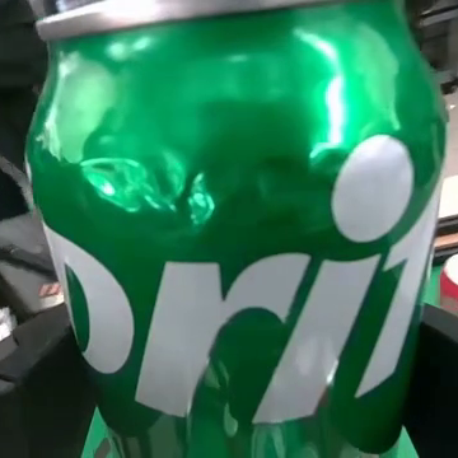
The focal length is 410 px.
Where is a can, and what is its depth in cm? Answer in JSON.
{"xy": [234, 229], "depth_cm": 5.2}
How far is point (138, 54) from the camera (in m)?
0.05
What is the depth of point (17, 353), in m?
0.07
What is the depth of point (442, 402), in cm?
7.5
